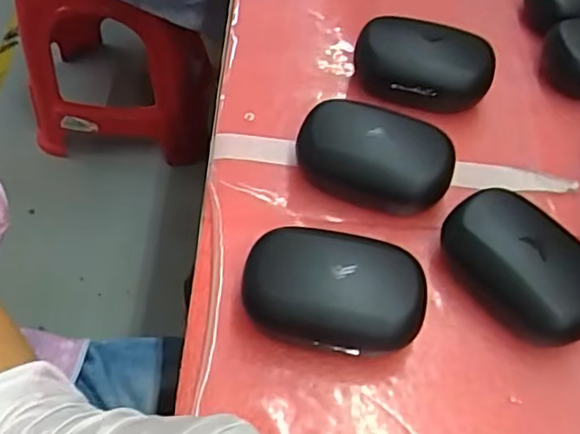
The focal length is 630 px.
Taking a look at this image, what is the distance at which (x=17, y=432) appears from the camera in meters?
0.195

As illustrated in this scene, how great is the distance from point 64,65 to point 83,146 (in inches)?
13.73

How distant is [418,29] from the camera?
392mm

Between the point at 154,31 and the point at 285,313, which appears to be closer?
the point at 285,313

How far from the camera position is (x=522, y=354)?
1.019 ft

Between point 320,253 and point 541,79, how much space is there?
0.766ft

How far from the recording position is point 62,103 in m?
1.253

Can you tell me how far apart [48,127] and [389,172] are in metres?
1.167

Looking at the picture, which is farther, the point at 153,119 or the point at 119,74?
the point at 119,74

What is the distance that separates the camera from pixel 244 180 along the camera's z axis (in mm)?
367

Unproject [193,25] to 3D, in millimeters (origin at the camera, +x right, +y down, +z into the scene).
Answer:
(-167, -333, 1096)

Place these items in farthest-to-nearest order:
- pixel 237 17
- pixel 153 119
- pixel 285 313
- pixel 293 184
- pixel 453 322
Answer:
pixel 153 119, pixel 237 17, pixel 293 184, pixel 453 322, pixel 285 313

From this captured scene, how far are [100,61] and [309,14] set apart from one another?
1278 millimetres

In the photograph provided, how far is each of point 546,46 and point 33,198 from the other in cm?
117.2

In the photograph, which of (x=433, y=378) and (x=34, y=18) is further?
(x=34, y=18)

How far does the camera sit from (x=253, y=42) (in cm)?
44.4

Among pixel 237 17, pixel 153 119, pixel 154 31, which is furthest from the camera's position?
pixel 153 119

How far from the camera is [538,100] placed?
0.418 meters

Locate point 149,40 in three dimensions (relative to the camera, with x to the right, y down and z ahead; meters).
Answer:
(-0.253, -0.319, 1.137)

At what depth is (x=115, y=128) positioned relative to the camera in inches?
52.59

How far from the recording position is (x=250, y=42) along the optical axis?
17.42 inches

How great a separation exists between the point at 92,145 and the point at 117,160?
62 millimetres

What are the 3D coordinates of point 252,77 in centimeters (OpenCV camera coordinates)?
(-2.5, -9.4, 42.3)
